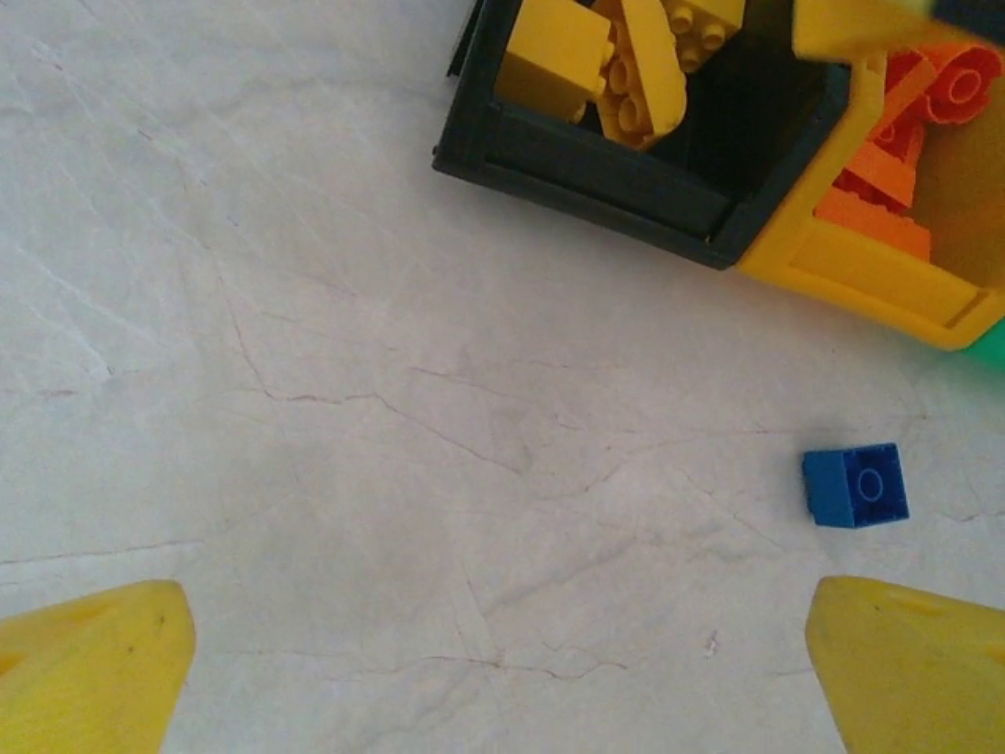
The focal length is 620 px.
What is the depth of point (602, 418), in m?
0.242
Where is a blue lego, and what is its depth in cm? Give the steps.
Location: (853, 483)
Edges: (808, 492), (903, 482)
Size in the image = sqrt((903 - 808)^2 + (492 - 482)^2) = 96 px
Real size: about 3.8 cm
Depth = focal length * real size / size in the image = 620 * 3.8 / 96 = 24.5 cm
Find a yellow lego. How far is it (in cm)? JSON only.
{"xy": [644, 102], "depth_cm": 22.8}
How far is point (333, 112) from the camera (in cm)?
22.5
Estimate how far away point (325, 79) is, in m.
0.226
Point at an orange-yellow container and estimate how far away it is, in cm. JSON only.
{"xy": [947, 302], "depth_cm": 25.1}
